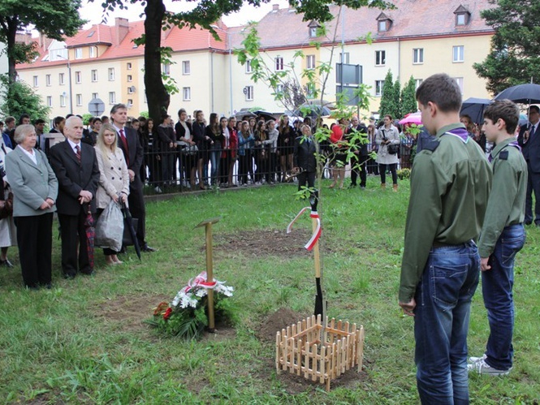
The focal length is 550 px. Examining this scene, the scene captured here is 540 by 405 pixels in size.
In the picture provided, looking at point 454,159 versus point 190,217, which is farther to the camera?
point 190,217

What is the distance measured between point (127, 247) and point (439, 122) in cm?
632

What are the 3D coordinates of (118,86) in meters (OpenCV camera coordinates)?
(-19.29, -14.83, 69.66)

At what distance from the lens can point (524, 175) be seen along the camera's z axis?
13.6 feet

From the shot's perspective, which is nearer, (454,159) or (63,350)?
(454,159)

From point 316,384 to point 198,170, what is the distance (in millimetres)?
10611

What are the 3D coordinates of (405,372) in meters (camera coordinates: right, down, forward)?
(1.08, 1.35, 4.39)

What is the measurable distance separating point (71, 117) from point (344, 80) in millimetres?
5906

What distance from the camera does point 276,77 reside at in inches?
176

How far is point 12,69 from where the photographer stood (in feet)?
101

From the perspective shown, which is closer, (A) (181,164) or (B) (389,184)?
(A) (181,164)

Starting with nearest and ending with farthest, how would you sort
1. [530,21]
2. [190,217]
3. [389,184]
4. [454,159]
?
[454,159]
[190,217]
[389,184]
[530,21]

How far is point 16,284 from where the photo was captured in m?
6.62

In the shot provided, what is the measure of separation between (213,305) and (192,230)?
15.0ft

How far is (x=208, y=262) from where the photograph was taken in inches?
193

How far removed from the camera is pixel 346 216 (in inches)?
419

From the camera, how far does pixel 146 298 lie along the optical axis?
6077 millimetres

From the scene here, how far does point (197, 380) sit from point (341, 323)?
128 cm

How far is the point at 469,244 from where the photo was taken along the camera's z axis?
10.1 feet

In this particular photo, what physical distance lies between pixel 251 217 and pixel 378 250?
298 centimetres

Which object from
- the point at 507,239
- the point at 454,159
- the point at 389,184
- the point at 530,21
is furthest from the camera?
the point at 530,21

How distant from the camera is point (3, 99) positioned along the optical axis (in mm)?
29538

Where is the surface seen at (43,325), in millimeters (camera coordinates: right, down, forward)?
(-2104, 1146, 5050)
